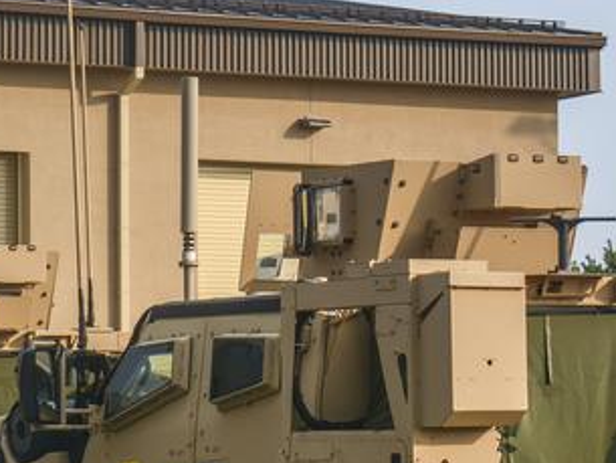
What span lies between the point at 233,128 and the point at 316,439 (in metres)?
25.4

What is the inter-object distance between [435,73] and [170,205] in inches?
179

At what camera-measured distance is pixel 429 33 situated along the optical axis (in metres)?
39.9

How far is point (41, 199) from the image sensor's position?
37.5m

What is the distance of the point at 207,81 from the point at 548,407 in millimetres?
25682

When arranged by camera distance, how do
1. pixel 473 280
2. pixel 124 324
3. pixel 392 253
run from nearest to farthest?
pixel 473 280 → pixel 392 253 → pixel 124 324

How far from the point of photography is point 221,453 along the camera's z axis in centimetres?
1436

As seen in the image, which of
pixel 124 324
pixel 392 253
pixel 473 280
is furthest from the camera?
pixel 124 324

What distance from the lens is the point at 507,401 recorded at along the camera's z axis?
1241cm

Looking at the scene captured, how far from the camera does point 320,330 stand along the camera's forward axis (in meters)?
13.4

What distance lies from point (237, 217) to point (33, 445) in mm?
23017

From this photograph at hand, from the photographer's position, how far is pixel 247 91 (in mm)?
38908

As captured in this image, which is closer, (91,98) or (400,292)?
(400,292)

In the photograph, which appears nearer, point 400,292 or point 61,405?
point 400,292

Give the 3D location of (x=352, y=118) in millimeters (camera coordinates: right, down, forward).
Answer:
(637, -1627, 39726)

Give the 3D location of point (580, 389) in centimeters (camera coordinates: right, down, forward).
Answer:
(130, 75, 1335)

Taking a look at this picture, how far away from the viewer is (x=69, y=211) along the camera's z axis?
3808 cm

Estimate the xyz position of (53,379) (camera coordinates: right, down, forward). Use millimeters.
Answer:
(-1460, 849, 15778)

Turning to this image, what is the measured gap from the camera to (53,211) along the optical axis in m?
37.7

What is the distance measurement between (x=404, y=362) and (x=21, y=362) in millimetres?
3812

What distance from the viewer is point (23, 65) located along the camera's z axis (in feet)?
123

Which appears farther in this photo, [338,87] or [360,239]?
[338,87]

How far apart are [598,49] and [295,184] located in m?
26.1
